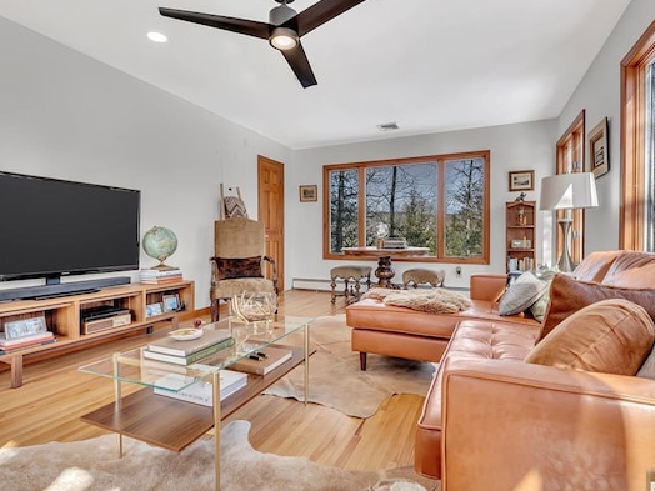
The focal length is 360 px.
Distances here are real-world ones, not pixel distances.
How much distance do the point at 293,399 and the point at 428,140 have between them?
456 cm

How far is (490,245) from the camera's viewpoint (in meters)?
5.24

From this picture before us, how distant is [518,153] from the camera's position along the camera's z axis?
16.6 feet

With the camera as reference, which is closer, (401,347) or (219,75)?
(401,347)

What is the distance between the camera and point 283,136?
5716 millimetres

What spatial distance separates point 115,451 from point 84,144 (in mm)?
2611

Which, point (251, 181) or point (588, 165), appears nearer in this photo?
point (588, 165)

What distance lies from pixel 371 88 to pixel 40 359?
12.5ft

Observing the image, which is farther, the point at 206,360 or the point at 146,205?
the point at 146,205

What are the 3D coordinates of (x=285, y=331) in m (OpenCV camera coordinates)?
(-0.24, 0.48, 2.07)

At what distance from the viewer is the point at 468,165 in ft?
17.7

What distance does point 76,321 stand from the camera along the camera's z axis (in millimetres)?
2661

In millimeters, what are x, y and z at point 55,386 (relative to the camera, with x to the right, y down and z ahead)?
(-1740, 902, 2343)

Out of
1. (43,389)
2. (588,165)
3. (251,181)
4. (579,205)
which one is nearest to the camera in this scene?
(43,389)

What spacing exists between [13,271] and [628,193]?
4374mm

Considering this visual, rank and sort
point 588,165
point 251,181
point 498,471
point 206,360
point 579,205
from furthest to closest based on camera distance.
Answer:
point 251,181
point 588,165
point 579,205
point 206,360
point 498,471

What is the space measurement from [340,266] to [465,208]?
81.1 inches

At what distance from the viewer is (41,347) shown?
2458mm

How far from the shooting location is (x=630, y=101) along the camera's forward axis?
256 centimetres

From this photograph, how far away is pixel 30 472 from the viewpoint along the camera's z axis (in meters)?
1.47

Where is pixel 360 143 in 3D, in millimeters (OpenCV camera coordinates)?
(543, -1690, 5975)

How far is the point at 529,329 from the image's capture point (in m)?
2.10

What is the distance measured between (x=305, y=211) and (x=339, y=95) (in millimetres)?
2656
